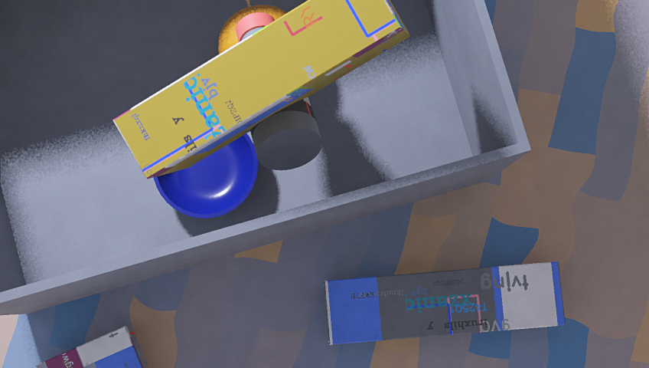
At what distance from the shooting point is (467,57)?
0.720 metres

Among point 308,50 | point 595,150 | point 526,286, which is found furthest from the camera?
point 595,150

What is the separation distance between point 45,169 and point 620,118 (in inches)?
18.19

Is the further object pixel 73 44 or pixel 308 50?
pixel 73 44

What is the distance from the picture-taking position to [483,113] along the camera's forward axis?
0.720 meters

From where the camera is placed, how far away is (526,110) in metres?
0.814

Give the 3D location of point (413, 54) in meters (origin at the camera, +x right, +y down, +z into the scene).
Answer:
(0.072, -0.105, 0.816)

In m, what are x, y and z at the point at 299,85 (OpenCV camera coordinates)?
(-0.015, -0.058, 0.594)

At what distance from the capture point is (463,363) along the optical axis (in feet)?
2.596

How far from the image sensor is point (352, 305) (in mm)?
759

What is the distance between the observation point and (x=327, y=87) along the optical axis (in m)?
0.813

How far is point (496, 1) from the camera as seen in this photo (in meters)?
0.824

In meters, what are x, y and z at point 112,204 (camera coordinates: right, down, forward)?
(-0.169, 0.016, 0.802)

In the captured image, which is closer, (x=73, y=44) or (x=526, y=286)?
(x=526, y=286)

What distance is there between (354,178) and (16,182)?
10.60 inches

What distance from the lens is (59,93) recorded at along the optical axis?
812 millimetres

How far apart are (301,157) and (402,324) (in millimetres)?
161

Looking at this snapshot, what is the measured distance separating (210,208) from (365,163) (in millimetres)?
128

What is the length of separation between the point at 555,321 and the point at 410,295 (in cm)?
11.0

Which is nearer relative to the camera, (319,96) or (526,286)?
(526,286)

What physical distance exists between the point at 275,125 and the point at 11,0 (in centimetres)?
29.6

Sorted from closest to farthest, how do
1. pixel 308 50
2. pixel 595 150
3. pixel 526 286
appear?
pixel 308 50 < pixel 526 286 < pixel 595 150

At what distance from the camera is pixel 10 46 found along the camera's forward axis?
2.678 feet
